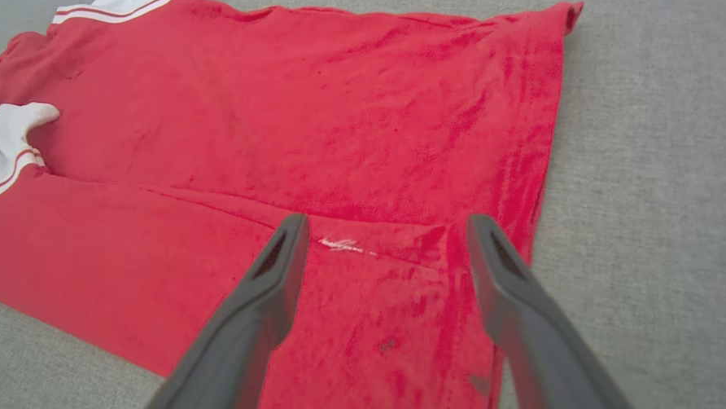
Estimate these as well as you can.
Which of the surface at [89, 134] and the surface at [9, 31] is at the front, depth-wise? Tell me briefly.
The surface at [89, 134] is closest.
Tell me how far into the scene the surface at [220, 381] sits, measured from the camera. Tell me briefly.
Looks like 3 in.
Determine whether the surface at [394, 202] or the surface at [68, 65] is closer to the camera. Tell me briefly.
The surface at [394, 202] is closest.
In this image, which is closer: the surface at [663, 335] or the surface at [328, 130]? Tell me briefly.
the surface at [663, 335]
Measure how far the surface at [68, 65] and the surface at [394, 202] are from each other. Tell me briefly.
That's roughly 12 in.
